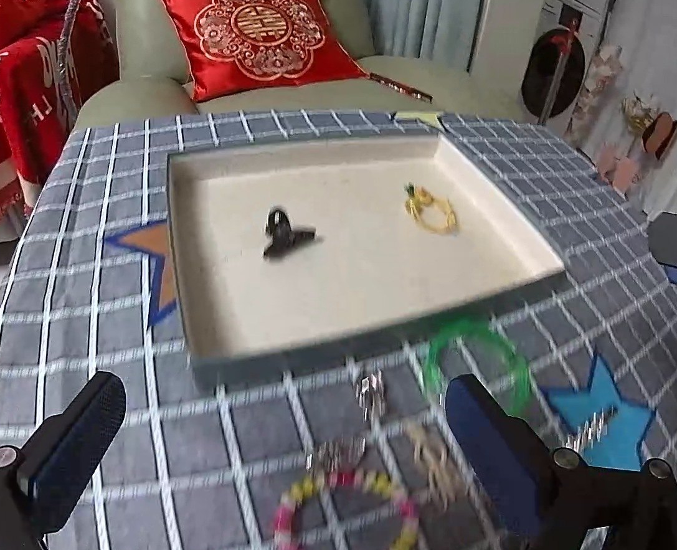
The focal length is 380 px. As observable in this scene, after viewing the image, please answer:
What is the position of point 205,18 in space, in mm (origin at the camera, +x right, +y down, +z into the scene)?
(-290, -601, 714)

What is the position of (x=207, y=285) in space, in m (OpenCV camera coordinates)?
(-0.088, 0.007, 0.248)

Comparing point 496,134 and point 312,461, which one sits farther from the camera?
point 496,134

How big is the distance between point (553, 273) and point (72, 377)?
13.49 inches

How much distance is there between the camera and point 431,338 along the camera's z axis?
9.82 inches

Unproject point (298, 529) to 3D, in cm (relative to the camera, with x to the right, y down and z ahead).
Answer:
(-1.5, 12.5, 15.9)

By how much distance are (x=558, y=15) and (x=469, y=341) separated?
1.804 meters

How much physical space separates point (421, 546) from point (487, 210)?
29.9 centimetres

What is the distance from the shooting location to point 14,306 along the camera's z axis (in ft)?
0.672

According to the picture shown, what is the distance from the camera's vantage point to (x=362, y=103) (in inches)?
28.63

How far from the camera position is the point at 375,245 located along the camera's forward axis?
0.300 metres

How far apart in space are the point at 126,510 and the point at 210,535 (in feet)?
0.149

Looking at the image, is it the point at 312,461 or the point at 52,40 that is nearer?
the point at 312,461

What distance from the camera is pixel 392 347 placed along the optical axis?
23.9cm

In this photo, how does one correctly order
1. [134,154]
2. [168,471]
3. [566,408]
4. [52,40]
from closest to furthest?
[168,471], [566,408], [134,154], [52,40]

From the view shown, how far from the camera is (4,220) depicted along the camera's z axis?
0.676 meters

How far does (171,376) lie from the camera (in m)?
0.203

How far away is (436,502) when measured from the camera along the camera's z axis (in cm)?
17.7

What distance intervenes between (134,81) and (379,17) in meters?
0.909

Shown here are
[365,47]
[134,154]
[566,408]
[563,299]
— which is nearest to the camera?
[566,408]

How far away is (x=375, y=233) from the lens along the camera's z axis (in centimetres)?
30.9

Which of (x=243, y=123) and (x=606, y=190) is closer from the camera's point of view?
(x=243, y=123)

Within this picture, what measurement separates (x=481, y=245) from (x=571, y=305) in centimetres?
9.9
